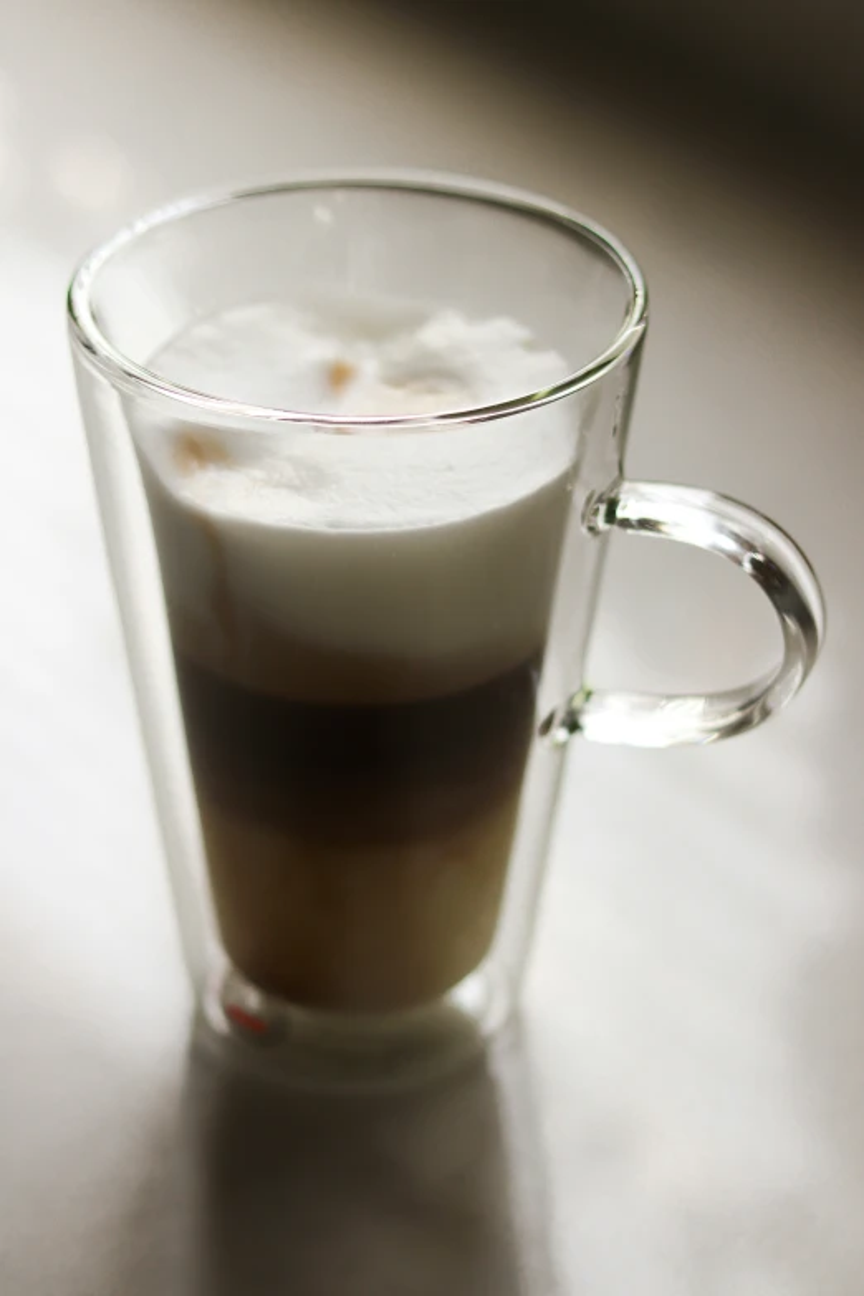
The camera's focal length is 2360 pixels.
[request] Check whether the width of the layered latte drink is under 10 cm. Reply YES or NO.
[reply] YES
[request] Check whether the width of the milk foam layer at (x=360, y=499) is under 13 cm. Reply YES or NO.
[reply] YES
[request] Estimate the actual length of the layered latte drink. Use cm. Tell me briefly.
[reply] I'd say 10.6 cm.
